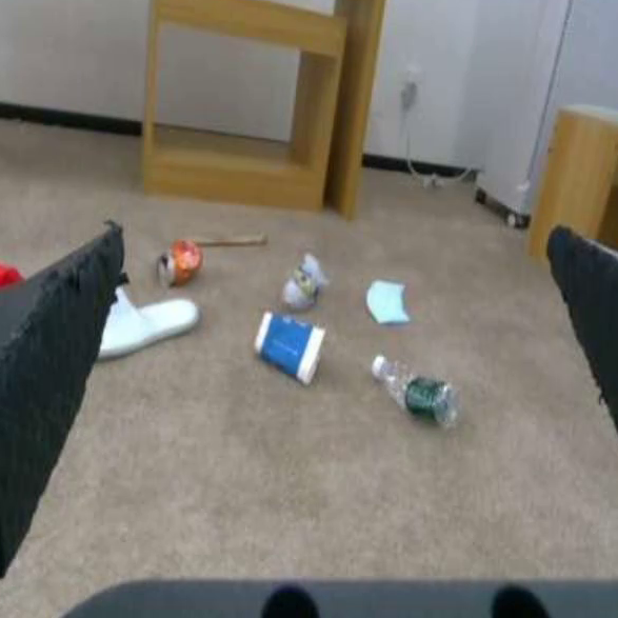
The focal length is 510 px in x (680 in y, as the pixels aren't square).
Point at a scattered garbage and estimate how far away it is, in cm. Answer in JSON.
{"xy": [290, 344], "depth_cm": 91.7}
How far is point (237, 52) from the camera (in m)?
2.080
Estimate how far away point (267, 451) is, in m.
0.760
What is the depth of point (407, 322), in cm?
117.7
